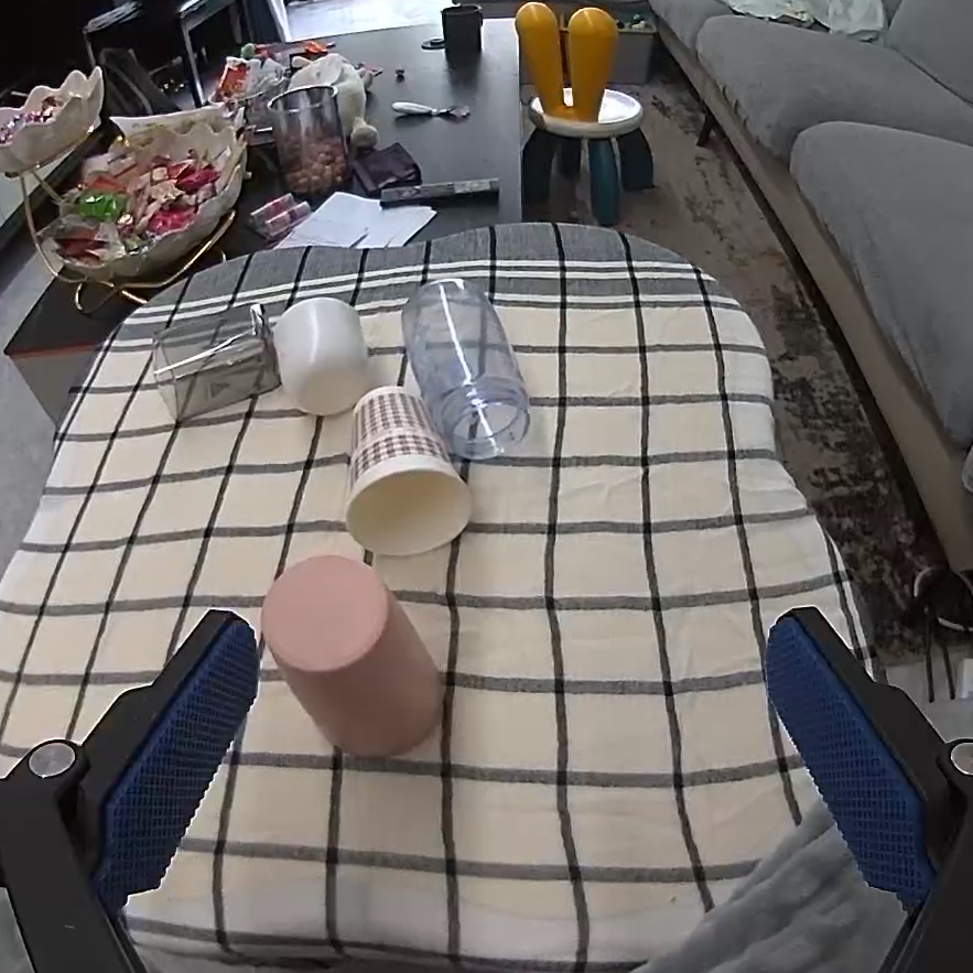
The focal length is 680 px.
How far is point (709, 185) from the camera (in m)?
1.66
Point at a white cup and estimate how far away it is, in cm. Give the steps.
Location: (321, 352)
Edges: (307, 298), (335, 413)
Span in the image = sqrt((335 - 307)^2 + (413 - 298)^2) = 118 px
Real span ≈ 8.6 cm
Distance from the camera = focal length * real span / span in the image = 680 * 8.6 / 118 = 49.6 cm
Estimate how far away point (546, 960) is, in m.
0.25
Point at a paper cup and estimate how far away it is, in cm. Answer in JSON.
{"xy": [406, 490], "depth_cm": 38.1}
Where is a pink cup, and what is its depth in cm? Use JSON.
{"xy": [357, 665], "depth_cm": 25.9}
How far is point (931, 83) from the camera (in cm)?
125.8
